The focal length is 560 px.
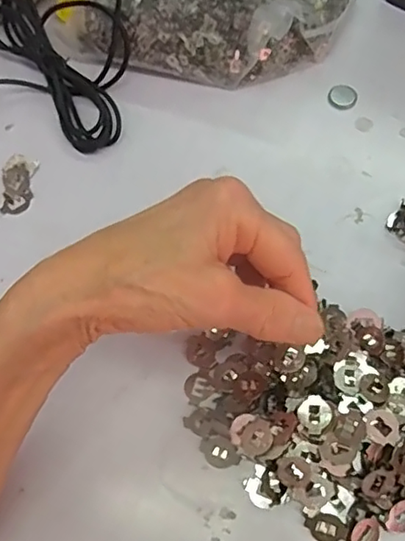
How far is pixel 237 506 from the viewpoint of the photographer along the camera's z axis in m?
0.274

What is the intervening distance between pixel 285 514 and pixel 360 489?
0.039m

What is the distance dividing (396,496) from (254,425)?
0.079 meters

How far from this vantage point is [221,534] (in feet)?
0.884

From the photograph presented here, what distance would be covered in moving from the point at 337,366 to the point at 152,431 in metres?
0.103

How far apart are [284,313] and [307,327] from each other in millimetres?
13

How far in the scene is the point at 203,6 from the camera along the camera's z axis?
0.382 metres

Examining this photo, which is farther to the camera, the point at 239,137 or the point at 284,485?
the point at 239,137

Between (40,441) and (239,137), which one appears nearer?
(40,441)

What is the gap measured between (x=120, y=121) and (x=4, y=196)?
0.089 meters

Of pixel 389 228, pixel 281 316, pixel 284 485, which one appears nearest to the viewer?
pixel 281 316

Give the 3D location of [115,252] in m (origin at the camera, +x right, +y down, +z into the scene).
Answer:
(-0.033, -0.007, 0.224)

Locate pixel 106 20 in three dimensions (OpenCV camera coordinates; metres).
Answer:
(-0.062, -0.162, 0.390)

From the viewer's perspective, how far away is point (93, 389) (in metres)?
0.306

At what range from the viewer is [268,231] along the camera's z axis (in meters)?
0.242

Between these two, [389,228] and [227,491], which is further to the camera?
[389,228]

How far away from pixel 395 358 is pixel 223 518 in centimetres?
12.4

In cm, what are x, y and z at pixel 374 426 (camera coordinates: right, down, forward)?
(8.5, 7.7, 26.9)

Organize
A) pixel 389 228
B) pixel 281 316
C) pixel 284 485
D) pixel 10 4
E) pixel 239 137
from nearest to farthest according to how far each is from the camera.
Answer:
pixel 281 316 < pixel 284 485 < pixel 389 228 < pixel 239 137 < pixel 10 4

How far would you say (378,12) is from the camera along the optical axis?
0.424 m

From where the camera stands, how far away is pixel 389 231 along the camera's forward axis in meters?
0.341

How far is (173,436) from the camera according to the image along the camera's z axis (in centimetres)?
29.3

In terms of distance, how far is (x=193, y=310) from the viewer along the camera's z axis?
227 mm
